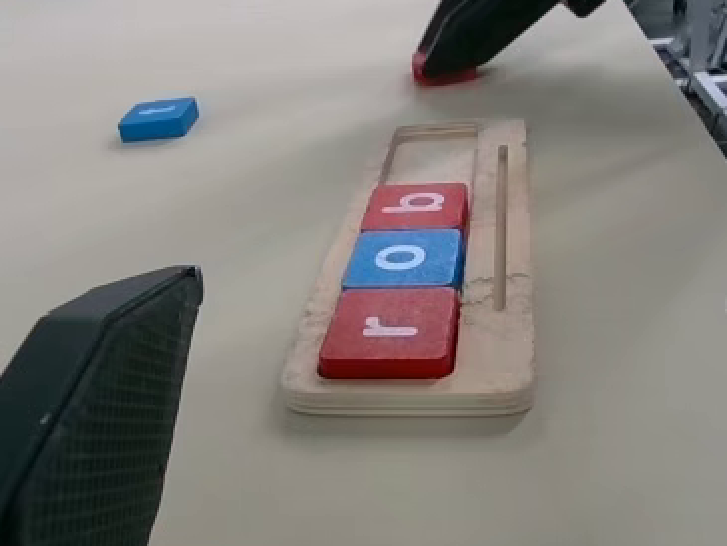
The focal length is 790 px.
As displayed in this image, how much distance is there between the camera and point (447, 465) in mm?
171

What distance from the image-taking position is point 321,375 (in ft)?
0.632

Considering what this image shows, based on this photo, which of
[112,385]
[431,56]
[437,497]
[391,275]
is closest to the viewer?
[112,385]

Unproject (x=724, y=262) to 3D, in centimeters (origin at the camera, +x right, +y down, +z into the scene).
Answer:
(10.5, -0.3, 22.1)

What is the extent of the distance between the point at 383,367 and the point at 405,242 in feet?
0.183

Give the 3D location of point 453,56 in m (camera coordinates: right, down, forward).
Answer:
(0.042, -0.101, 0.363)

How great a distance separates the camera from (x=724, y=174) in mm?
266

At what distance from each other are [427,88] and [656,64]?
4.24 inches

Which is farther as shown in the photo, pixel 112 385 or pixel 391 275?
pixel 391 275

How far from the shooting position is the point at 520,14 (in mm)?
346

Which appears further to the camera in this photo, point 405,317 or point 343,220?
point 343,220

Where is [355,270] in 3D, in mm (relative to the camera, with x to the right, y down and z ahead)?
(-2, -1, 223)

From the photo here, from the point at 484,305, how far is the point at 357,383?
0.139 feet

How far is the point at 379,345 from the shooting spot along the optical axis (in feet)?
0.630

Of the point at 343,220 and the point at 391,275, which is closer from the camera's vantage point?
the point at 391,275

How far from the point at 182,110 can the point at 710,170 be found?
23.4 cm

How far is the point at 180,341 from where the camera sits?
98 millimetres

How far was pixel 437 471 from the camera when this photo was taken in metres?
0.170

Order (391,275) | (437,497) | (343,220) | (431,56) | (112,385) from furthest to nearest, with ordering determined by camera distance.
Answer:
(431,56), (343,220), (391,275), (437,497), (112,385)

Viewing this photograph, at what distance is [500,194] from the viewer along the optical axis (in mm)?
262

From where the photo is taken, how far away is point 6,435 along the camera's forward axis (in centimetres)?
6.3

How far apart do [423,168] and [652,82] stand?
12.3 centimetres

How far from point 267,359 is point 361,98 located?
0.636ft
